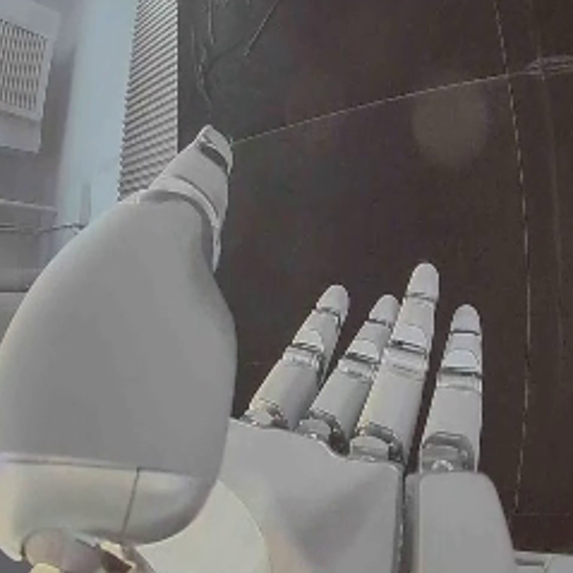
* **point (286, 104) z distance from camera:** 31.9 inches.
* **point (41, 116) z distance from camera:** 60.0 inches.
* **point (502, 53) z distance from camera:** 20.0 inches.
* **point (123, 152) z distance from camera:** 53.8 inches.
